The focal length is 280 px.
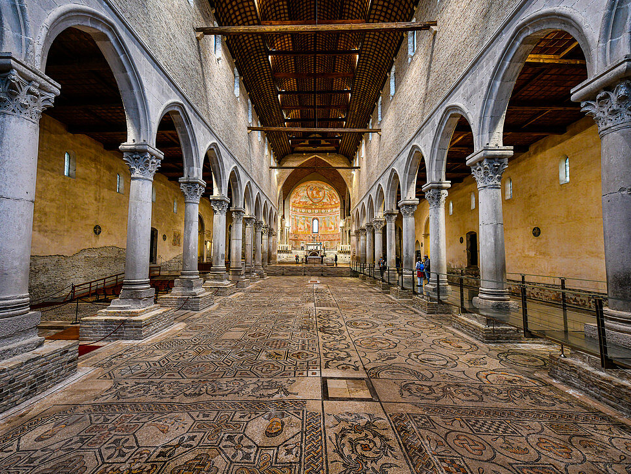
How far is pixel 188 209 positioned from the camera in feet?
30.7

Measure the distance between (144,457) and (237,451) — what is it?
780 mm

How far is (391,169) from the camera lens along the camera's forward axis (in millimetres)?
15131

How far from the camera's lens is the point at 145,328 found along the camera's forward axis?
575cm

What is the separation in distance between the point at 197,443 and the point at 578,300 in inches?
510

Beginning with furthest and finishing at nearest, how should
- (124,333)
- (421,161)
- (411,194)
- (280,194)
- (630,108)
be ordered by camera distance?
1. (280,194)
2. (421,161)
3. (411,194)
4. (124,333)
5. (630,108)

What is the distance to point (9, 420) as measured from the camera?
2816 mm

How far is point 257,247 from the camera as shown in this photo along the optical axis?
19936mm

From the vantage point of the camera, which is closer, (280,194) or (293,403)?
(293,403)

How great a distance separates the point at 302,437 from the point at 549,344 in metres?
5.47

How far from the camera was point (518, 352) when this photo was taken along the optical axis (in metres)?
5.15

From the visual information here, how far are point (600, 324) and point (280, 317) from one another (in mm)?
6157

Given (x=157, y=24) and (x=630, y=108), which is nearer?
(x=630, y=108)

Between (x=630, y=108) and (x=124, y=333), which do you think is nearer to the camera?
(x=630, y=108)

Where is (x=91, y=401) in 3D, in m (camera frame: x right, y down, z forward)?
(-2.66, 1.95, 3.18)

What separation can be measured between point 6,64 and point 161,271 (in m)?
17.2

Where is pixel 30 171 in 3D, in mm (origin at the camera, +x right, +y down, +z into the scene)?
(-3932, -897, 3660)

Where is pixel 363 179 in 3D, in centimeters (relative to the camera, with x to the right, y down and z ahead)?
(413, -498, 2425)

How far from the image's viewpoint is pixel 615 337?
3721 millimetres

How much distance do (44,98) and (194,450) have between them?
4938 mm

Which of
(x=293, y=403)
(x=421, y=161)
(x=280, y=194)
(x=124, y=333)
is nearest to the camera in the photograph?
(x=293, y=403)

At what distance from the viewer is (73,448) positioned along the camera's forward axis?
2.40 metres

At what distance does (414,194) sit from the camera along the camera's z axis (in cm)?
1228
